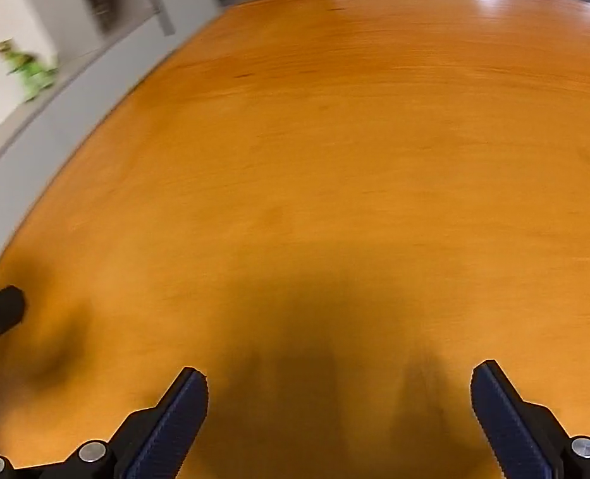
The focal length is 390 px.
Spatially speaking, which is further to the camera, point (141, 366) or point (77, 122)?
point (77, 122)

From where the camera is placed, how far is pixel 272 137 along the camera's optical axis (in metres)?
0.268

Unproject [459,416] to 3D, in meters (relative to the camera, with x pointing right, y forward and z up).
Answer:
(0.061, 0.126, -0.066)

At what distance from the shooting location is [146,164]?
29.4 centimetres

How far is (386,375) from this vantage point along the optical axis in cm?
14.5

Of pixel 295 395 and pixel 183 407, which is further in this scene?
pixel 295 395

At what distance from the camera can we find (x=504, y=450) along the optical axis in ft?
0.245

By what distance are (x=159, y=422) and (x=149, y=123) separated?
32.3 cm

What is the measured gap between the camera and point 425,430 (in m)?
0.126

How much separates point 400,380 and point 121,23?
1475 mm

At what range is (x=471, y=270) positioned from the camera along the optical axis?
16.4 cm

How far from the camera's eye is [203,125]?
0.308 m

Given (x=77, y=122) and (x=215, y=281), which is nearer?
(x=215, y=281)

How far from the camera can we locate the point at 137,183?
28.1 centimetres

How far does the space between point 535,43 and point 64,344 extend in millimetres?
458

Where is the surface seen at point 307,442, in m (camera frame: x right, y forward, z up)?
(0.003, 0.136, -0.078)

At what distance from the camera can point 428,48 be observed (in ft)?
1.024

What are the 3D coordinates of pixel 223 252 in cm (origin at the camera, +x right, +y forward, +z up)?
(-3.9, 21.0, -0.7)

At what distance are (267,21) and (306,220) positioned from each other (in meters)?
0.377

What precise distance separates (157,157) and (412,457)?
0.901 ft

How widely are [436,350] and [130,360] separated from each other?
148 mm

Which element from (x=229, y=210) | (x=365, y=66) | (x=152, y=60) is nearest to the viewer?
(x=229, y=210)

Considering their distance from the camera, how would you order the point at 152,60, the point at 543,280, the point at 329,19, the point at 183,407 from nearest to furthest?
the point at 183,407 < the point at 543,280 < the point at 329,19 < the point at 152,60
